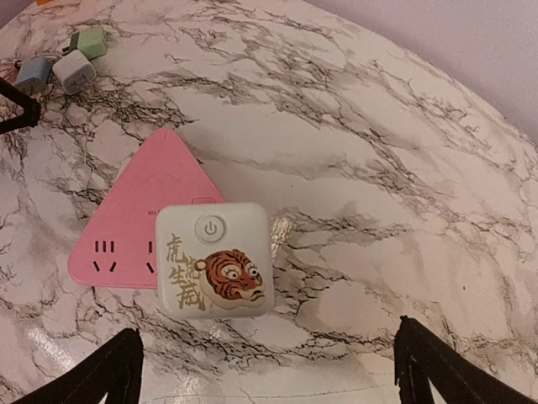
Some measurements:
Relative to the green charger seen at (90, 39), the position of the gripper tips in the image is lower.
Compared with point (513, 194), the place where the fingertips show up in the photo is lower.
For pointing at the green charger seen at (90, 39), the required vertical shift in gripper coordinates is up.
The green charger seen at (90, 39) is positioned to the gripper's left.
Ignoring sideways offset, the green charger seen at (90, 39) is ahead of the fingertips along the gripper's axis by 27.2 centimetres.
